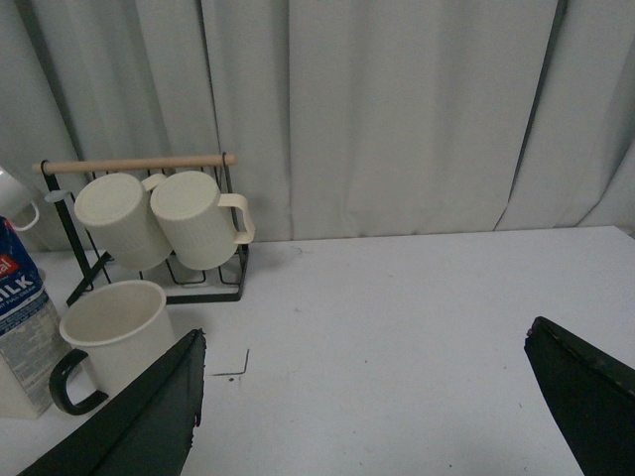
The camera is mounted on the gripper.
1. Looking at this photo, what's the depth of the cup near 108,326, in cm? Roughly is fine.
41 centimeters.
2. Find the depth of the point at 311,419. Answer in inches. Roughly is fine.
Around 15 inches.
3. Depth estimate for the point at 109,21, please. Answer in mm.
That's 437 millimeters.
